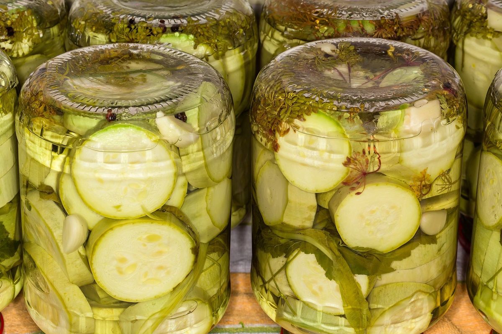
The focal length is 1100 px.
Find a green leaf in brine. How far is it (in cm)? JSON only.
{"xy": [336, 273], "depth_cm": 52.6}
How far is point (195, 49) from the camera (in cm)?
58.1
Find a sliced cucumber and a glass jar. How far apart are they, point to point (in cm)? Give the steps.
Sliced cucumber: pixel (140, 256), depth ~ 50.9 cm
Glass jar: pixel (357, 186), depth ~ 50.5 cm
Difference across the image ~ 10.5 cm
Depth difference = 50.9 - 50.5 = 0.4 cm
Straight-line distance = sqrt(difference across the image**2 + depth difference**2) = sqrt(10.5**2 + 0.4**2) = 10.5 cm
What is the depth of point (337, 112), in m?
0.500
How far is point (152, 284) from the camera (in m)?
0.517
